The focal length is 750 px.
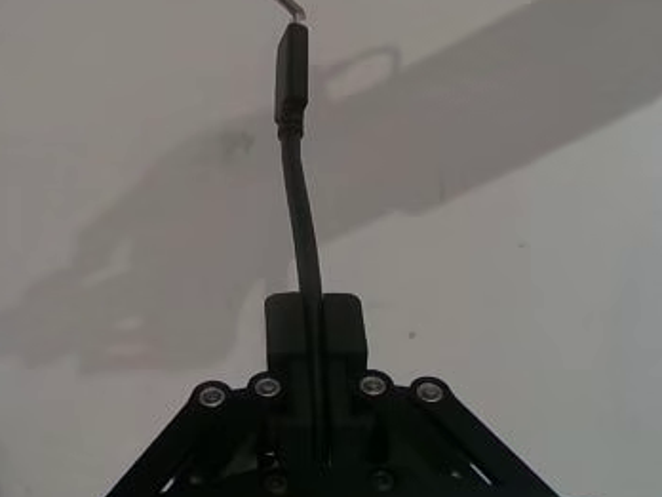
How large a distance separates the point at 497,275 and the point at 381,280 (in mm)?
38

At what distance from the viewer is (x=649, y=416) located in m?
0.216

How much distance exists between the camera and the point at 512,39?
29.3 cm

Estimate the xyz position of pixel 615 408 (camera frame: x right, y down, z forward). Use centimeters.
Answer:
(8.1, 4.5, 21.9)

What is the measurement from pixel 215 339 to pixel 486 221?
0.102 m

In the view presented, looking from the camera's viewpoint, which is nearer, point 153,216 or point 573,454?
point 573,454

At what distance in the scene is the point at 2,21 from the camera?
39.0 cm

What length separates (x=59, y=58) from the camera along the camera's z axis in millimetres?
360

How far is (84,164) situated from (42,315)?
0.230 feet

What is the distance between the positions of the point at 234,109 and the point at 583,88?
0.137 metres

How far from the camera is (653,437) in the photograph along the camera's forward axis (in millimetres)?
213

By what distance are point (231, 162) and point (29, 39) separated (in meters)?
0.158

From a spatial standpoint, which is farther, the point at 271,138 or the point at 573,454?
the point at 271,138

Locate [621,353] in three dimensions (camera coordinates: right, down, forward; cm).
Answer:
(8.5, 3.1, 22.6)

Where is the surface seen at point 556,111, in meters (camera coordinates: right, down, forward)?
(0.081, -0.049, 0.272)

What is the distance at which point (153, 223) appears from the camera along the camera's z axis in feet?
0.965

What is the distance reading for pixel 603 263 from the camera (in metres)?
0.240

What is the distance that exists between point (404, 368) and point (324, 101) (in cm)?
11.7

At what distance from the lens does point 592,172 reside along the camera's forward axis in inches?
10.12

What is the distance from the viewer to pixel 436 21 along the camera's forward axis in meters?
0.307
